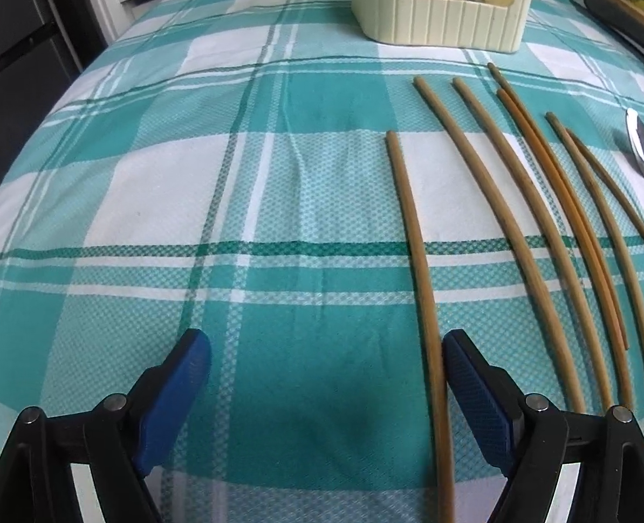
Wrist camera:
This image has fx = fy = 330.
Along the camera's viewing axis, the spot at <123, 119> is 206 mm out.
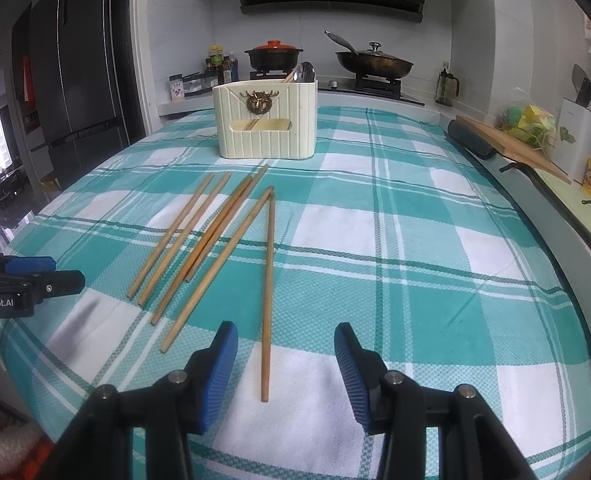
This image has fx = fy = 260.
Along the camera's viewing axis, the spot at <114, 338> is 143 mm out.
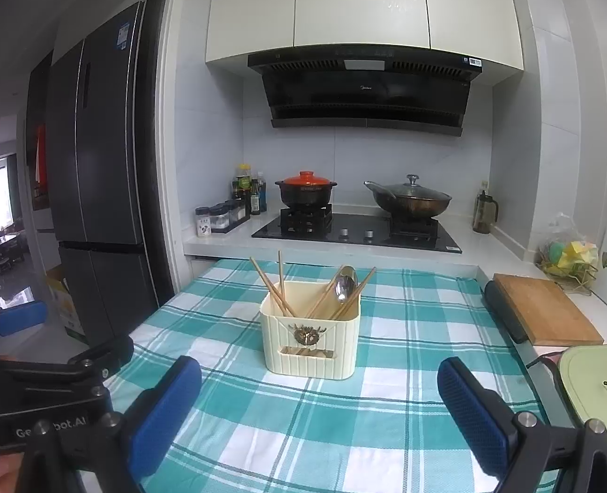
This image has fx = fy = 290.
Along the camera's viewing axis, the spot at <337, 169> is 1354 mm out.
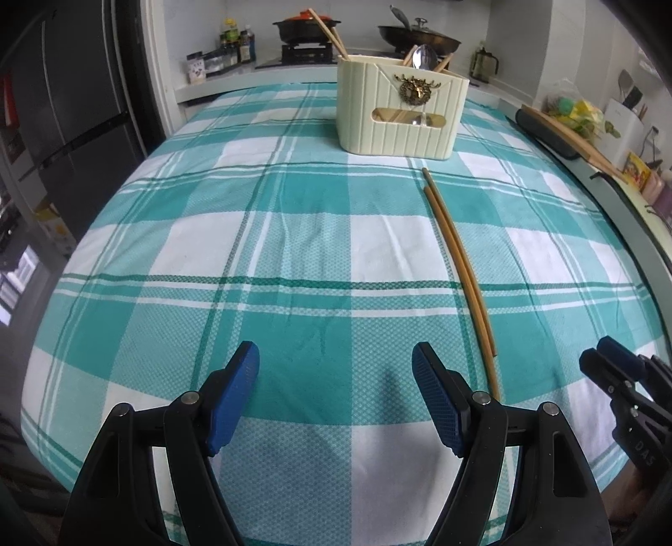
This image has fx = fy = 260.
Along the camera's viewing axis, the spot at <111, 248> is 203 mm out.
